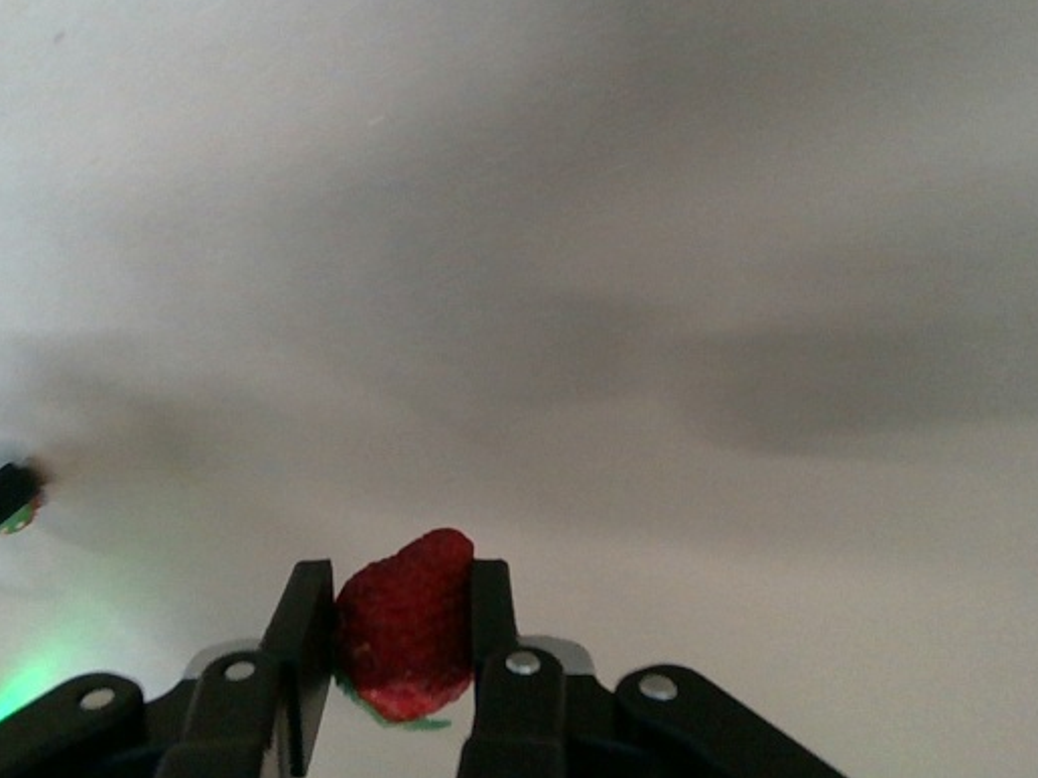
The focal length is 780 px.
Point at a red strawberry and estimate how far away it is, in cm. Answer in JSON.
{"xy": [404, 605], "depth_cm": 14.5}
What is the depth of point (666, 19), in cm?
15.6
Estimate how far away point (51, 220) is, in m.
0.279
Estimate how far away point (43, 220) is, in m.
0.280
